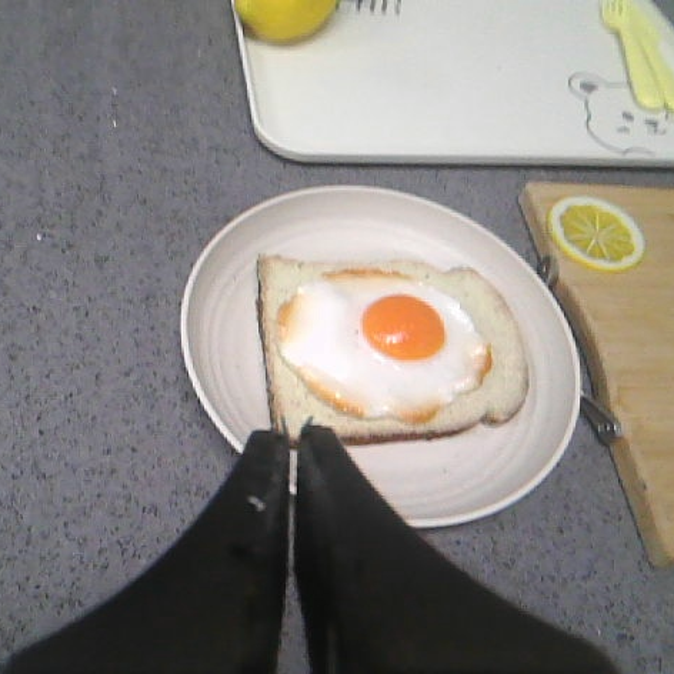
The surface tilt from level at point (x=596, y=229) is 1°.
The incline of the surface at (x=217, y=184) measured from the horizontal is 0°.
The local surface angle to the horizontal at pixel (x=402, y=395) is 6°.
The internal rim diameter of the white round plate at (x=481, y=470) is 0.186 metres.
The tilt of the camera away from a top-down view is 36°.
